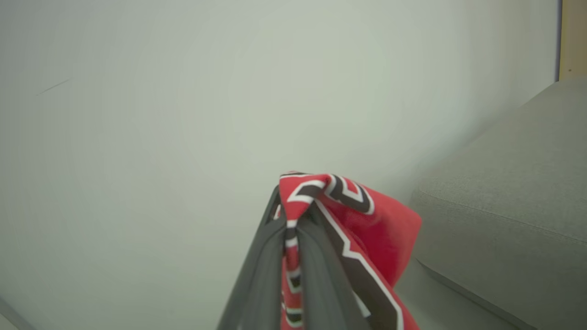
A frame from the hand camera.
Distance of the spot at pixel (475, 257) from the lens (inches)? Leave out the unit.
18.5
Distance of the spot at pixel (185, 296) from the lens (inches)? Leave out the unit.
25.8
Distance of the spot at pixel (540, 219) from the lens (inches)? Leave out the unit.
14.7
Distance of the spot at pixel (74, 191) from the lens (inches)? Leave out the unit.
19.9
